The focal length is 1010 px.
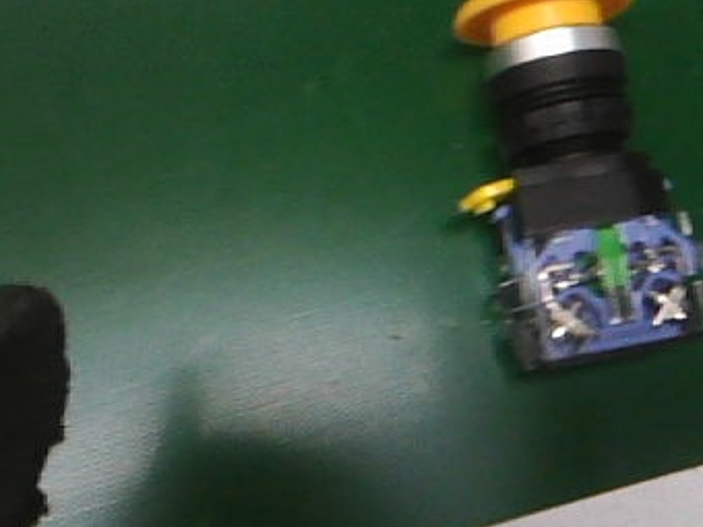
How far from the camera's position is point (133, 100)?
224mm

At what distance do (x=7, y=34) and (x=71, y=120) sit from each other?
25mm

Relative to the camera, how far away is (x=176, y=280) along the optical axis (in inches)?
8.55

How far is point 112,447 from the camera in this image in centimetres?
21.0

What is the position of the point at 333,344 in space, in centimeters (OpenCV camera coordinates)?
(-0.3, 1.6, 21.6)

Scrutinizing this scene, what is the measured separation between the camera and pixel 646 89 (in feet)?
0.751

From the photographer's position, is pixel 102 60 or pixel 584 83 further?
pixel 102 60

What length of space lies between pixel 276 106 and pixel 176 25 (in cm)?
2.9

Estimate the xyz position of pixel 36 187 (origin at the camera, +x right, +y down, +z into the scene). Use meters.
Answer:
(-0.065, -0.016, 0.220)

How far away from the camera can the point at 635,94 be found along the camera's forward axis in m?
0.229

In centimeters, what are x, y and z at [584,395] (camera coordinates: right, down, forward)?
(4.9, 2.8, 21.6)

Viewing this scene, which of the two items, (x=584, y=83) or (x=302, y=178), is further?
(x=302, y=178)

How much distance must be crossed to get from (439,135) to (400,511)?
0.260ft

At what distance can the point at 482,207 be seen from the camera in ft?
0.718

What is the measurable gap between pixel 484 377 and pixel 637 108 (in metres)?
0.071

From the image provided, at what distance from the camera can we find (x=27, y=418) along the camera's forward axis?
10.0cm

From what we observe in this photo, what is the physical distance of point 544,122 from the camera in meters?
0.204

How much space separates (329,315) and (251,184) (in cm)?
3.3

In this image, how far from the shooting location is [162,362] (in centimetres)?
21.4
